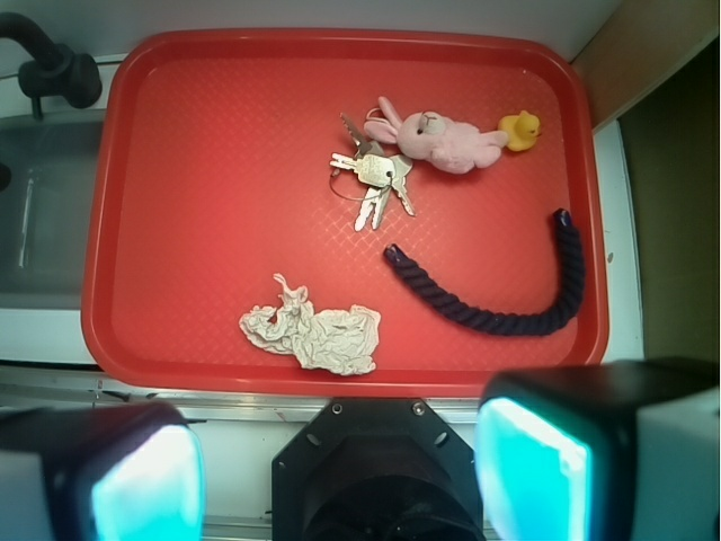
Looking at this photo, what's the depth of the spot at [628, 124]? Answer: 32.3 centimeters.
Looking at this photo, what's the depth of the spot at [326, 114]? Answer: 33.0 centimeters.
Tell me how far into the scene the spot at [399, 161] sits, measured from the camera. Answer: 32.3 centimeters.
From the camera, how far is the spot at [335, 139]? Answer: 32.7 centimeters.
